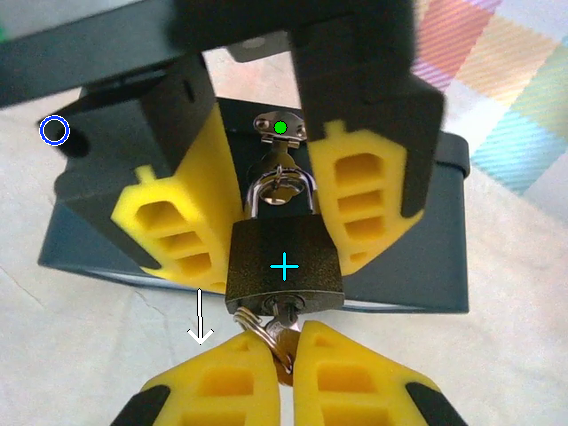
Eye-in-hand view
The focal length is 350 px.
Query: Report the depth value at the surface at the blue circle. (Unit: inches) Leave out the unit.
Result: 2.4
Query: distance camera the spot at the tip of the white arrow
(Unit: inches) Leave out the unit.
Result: 8.8
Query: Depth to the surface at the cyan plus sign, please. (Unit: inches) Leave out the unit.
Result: 3.7
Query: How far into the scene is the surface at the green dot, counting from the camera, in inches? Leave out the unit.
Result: 5.6
